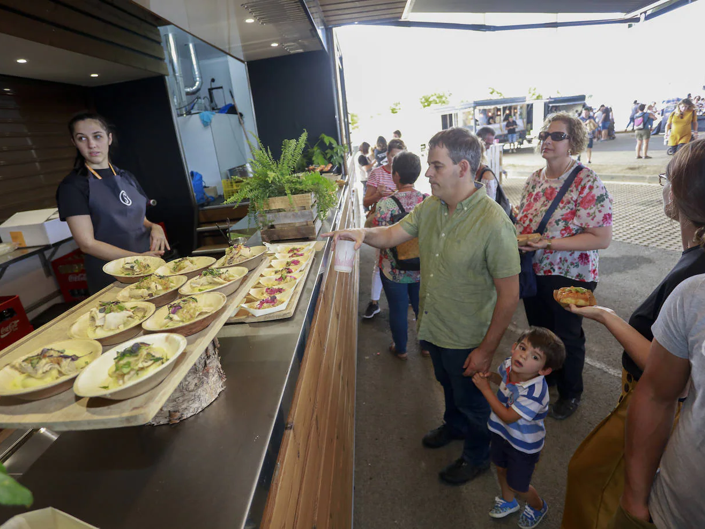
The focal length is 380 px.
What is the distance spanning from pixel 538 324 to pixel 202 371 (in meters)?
2.74

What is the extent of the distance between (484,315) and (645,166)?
40.5 feet

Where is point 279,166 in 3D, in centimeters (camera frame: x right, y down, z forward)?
(-54, -72, 280)

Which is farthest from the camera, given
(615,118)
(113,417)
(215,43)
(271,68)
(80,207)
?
(615,118)

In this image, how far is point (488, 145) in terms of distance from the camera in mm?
6170

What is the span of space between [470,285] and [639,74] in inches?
1235

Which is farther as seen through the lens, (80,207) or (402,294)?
(402,294)

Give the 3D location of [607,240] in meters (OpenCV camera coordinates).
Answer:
(1.72, -0.16, 2.63)

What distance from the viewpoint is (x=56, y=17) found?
3218 mm

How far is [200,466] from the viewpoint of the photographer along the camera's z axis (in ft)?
3.18

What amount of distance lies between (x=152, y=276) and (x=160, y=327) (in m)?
0.52

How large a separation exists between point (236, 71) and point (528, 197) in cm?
789

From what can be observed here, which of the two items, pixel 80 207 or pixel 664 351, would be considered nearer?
pixel 664 351

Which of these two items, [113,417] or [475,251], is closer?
[113,417]

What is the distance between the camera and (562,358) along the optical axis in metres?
2.07

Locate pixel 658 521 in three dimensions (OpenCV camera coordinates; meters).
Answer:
(0.95, 0.80, 1.22)

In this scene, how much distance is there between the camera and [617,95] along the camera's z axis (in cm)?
2575

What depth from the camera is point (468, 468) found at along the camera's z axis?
2.62m

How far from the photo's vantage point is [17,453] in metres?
1.08

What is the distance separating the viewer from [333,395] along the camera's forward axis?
6.87 feet

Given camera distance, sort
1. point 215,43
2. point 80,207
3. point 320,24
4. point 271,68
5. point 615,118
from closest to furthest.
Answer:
point 80,207 < point 215,43 < point 320,24 < point 271,68 < point 615,118

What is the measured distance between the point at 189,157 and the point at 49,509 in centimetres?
669

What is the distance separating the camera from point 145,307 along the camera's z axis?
128 cm
